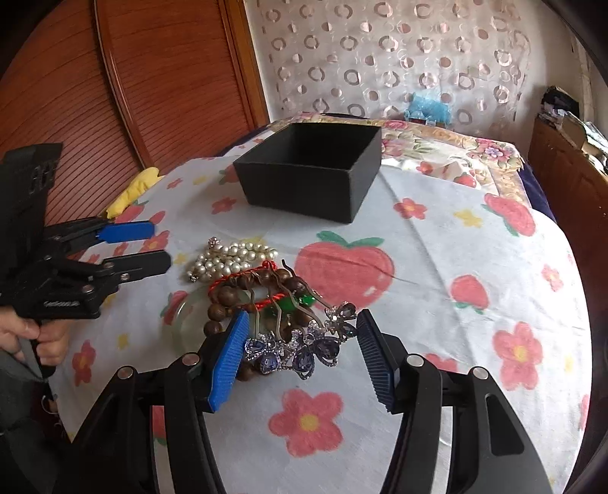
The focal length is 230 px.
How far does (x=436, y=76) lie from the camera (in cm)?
118.4

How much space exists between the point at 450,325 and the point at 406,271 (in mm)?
55

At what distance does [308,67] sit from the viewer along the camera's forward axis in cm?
154.8

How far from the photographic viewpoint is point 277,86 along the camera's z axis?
70.16 inches

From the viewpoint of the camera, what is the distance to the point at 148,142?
27.54 inches

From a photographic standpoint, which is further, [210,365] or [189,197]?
[189,197]

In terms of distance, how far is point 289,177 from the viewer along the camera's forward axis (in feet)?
0.667

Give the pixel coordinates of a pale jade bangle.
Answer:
(186,323)

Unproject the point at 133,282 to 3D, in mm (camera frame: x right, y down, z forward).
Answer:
(-188, 30, 209)

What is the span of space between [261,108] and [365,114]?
0.994 meters

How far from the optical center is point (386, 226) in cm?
20.4

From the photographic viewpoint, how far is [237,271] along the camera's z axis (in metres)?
0.180

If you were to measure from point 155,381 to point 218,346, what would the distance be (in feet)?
0.100

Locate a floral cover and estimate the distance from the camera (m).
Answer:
[456,144], 0.881 m

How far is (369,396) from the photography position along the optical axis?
0.115m

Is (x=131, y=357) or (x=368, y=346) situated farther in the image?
(x=131, y=357)

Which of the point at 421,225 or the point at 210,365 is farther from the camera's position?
the point at 421,225

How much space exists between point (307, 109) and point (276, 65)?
54.4cm

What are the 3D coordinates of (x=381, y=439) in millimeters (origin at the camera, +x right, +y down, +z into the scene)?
(44, 102, 95)

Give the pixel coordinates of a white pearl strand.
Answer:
(227,260)
